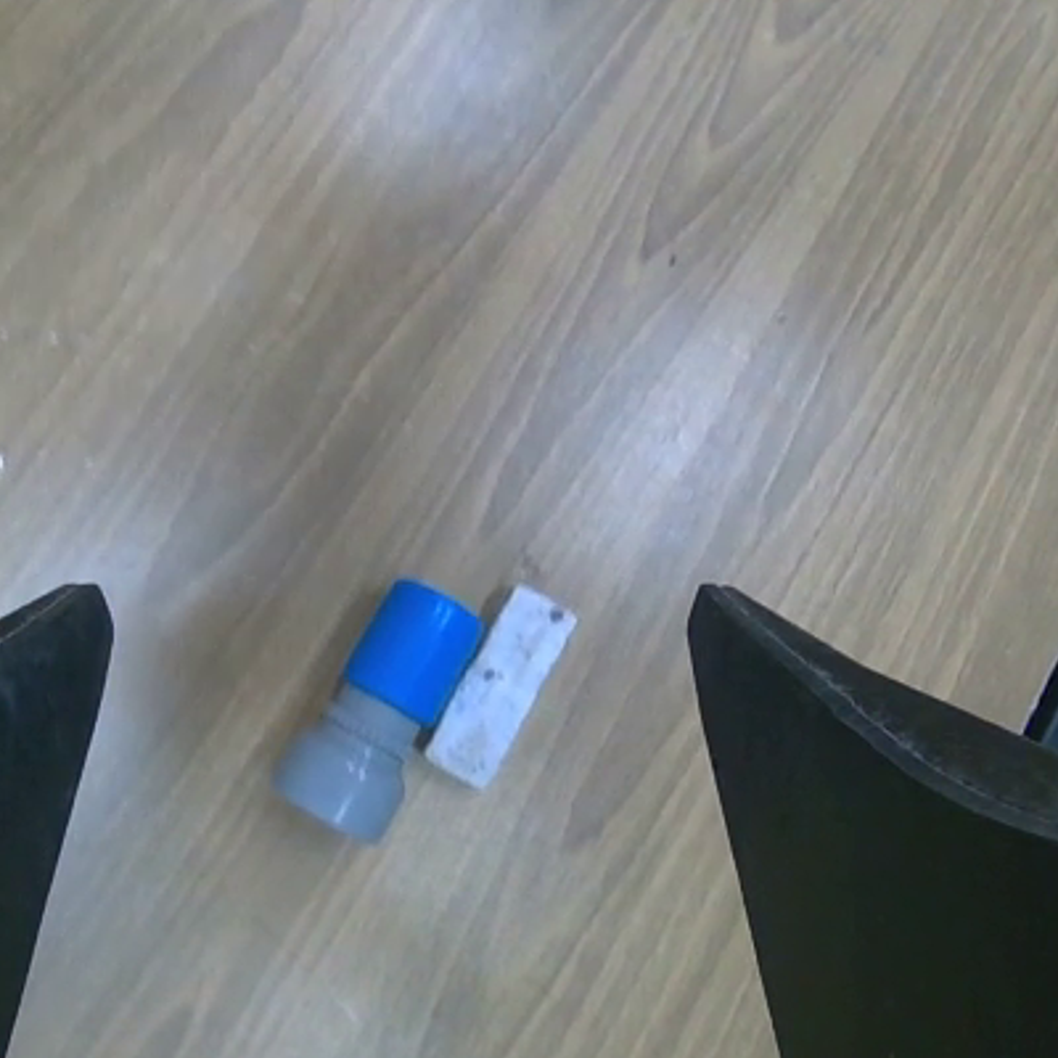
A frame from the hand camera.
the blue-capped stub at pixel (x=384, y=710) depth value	26.1cm
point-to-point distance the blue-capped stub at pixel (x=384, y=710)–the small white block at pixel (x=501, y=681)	3.8cm
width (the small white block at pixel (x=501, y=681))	2.0cm
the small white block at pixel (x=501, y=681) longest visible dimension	5.4cm
